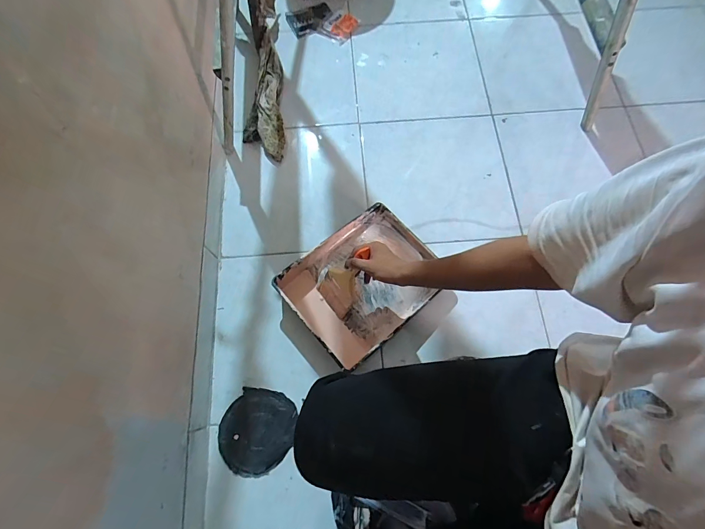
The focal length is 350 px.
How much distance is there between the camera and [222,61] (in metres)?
0.748

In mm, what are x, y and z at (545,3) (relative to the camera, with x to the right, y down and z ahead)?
(629, -849, 1141)

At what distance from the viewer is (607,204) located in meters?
0.312

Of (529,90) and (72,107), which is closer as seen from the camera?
(72,107)

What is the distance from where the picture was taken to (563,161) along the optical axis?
0.967 metres

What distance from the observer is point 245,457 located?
0.751 m

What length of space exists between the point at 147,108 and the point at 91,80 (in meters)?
0.134

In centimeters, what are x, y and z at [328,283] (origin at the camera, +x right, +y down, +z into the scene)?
(-5.6, 4.3, 82.0)

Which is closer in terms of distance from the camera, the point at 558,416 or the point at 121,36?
the point at 558,416

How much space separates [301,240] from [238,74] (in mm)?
565

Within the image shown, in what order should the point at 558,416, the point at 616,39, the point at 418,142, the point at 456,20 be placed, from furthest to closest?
the point at 456,20
the point at 418,142
the point at 616,39
the point at 558,416

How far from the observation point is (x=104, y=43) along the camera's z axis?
1.678ft

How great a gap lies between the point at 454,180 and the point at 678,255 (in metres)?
0.754

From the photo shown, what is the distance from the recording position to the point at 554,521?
0.401 meters

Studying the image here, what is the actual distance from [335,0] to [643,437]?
136.6 cm

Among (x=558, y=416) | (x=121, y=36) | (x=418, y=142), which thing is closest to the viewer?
(x=558, y=416)

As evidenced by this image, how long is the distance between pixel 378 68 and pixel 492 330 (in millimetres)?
842

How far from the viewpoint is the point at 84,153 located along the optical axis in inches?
18.48

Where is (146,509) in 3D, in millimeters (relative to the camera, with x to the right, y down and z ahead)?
(-324, 385, 550)

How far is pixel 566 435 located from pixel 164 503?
0.631 meters

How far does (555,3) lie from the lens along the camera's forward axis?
114.0 cm

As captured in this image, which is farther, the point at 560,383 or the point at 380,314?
the point at 380,314

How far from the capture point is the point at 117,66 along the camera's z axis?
529mm
